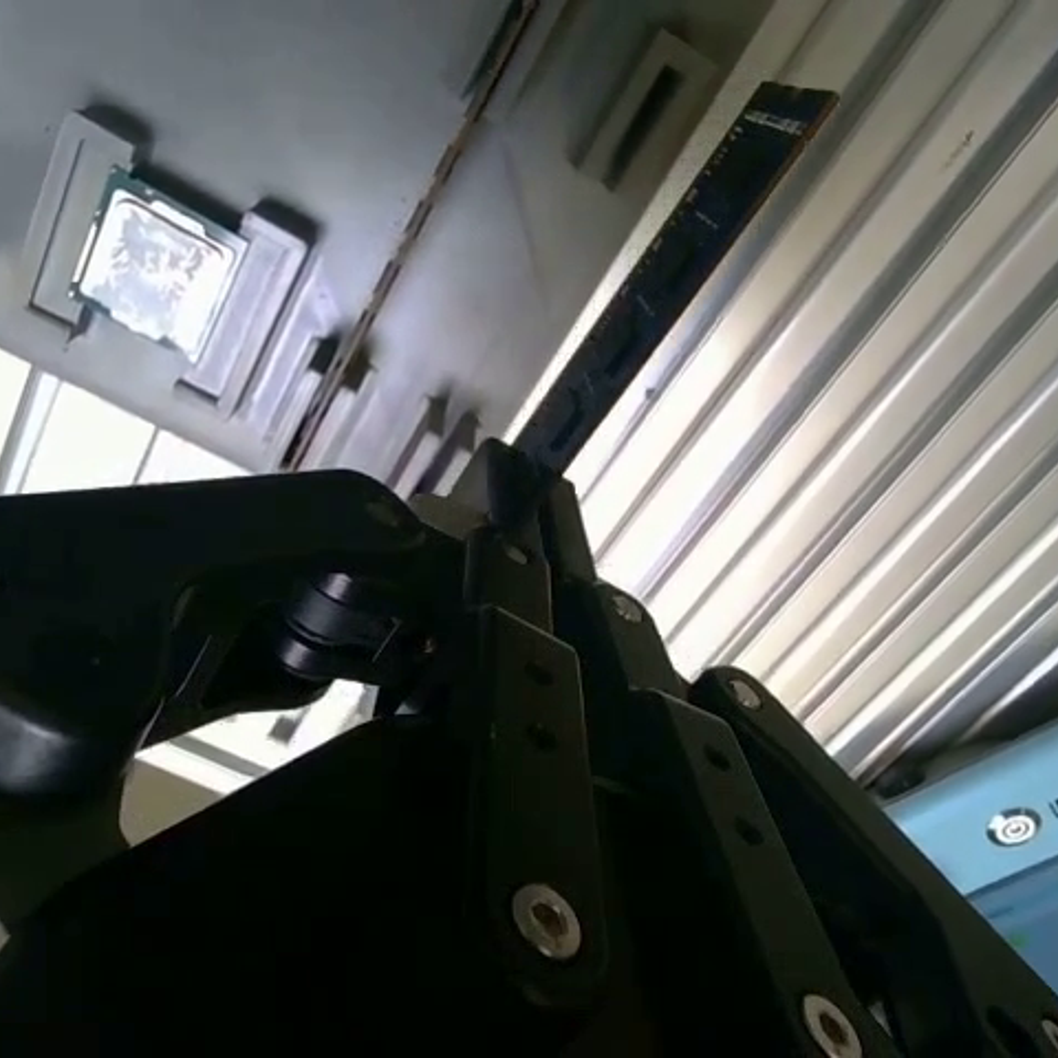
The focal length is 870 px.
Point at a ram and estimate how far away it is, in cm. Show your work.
Pixel: (664, 289)
Opposite edges: (532, 456), (803, 89)
Size in the image = sqrt((803 - 532)**2 + (456 - 89)**2) = 456 px
True size ~ 6.8 cm
Depth = focal length * true size / size in the image = 870 * 6.8 / 456 = 13.0 cm
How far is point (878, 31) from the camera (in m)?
0.215
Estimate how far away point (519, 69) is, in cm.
21.0
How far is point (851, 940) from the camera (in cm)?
8.8
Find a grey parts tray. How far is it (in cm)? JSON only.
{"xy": [336, 133], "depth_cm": 21.8}
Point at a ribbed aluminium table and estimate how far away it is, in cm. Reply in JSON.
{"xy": [929, 441], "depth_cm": 26.7}
